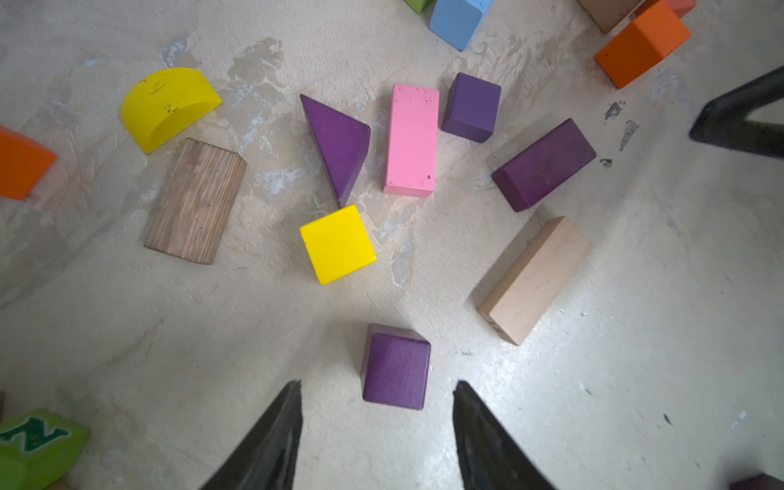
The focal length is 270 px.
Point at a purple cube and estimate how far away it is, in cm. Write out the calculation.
Position in the image: (396, 370)
Edge pixels: (362, 361), (428, 372)
Apparent span = √((428 - 362)² + (372 - 361)²) = 67 px
Actual span ≈ 3.2 cm
Distance = focal length · actual span / apparent span = 270 · 3.2 / 67 = 12.9 cm
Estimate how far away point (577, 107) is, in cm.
19.2
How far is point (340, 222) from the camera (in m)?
0.14
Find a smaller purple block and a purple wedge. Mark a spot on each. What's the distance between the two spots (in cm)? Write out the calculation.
Smaller purple block: pixel (470, 105), depth ≈ 16.7 cm
Purple wedge: pixel (339, 143), depth ≈ 14.1 cm
Offset in the image plane ≈ 8.2 cm
Depth offset = 16.7 - 14.1 = 2.6 cm
Straight-line distance = √(offset in the image plane² + depth offset²) = √(8.2² + 2.6²) = 8.6 cm
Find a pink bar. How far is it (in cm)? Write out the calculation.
Position in the image: (411, 140)
Edge pixels: (389, 139), (437, 143)
Apparent span = √((437 - 389)² + (143 - 139)²) = 48 px
Actual span ≈ 2.8 cm
Distance = focal length · actual span / apparent span = 270 · 2.8 / 48 = 15.8 cm
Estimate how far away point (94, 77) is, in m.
0.16
